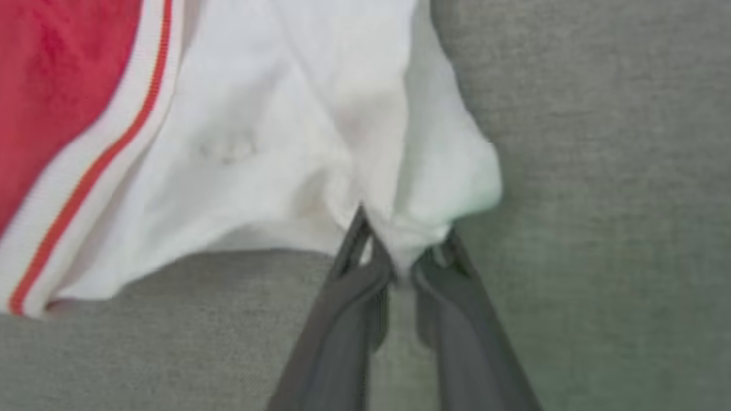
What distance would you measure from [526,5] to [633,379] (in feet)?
0.32

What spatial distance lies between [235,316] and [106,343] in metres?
0.05

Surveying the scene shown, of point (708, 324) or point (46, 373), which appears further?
point (46, 373)

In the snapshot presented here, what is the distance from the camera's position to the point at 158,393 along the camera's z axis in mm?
162

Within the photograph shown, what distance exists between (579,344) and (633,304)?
17mm

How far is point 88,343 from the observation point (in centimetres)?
16.9

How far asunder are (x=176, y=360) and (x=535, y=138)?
5.09 inches

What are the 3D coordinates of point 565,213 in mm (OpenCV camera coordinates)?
(51, 2, 119)

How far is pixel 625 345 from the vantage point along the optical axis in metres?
0.12

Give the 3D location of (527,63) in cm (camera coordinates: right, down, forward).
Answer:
(4.1, -3.6, 11.9)

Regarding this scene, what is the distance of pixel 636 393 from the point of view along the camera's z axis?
11.7 centimetres

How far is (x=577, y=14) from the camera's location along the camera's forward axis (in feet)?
0.38

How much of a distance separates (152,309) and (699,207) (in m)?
0.16

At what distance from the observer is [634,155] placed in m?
0.11

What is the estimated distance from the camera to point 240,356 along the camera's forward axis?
151 mm

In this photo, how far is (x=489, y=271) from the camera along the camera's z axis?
0.13 metres

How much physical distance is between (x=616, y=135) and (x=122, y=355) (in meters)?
0.17

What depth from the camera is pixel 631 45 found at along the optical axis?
11.2cm

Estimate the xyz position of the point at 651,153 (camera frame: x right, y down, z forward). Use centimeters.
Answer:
(7.0, -1.3, 11.2)

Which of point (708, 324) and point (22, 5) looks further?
point (22, 5)
